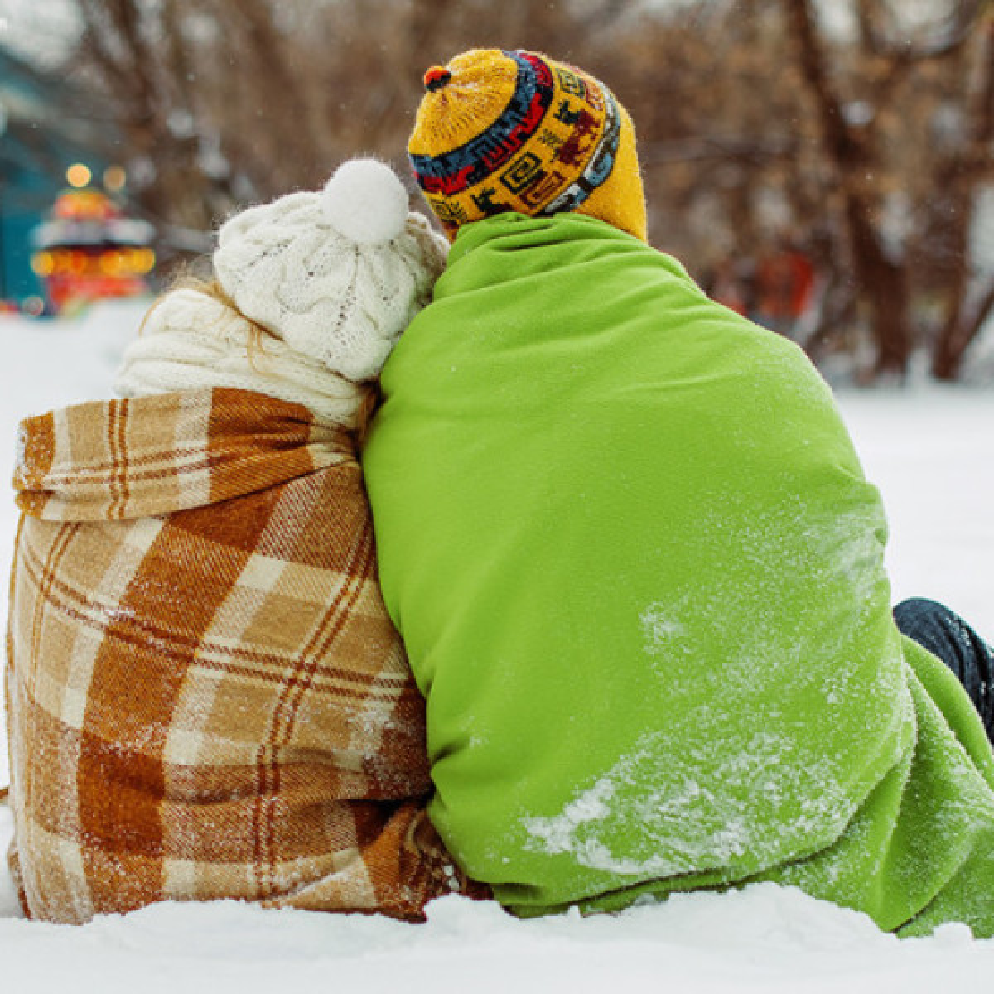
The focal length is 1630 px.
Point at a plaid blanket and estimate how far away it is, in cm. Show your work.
Pixel: (206, 668)
Edges: (141, 400), (265, 902)
Size in the image = sqrt((265 - 141)^2 + (902 - 400)^2) = 517 px
Physical size: about 53.0 cm
Distance from the camera = focal length * physical size / size in the image = 1630 * 53.0 / 517 = 167.1 cm
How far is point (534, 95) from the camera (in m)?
1.802
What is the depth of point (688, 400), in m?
1.608
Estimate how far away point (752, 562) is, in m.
1.576
